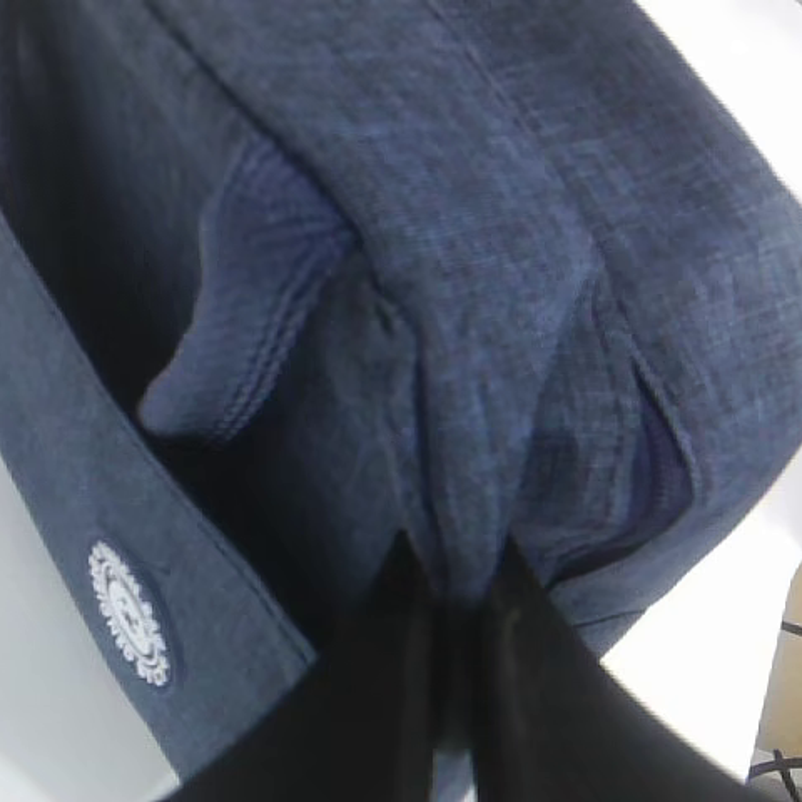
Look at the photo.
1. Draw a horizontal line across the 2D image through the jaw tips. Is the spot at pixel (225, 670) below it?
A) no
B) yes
B
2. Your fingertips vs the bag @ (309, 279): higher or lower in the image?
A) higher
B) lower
B
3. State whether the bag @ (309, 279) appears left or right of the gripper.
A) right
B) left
B
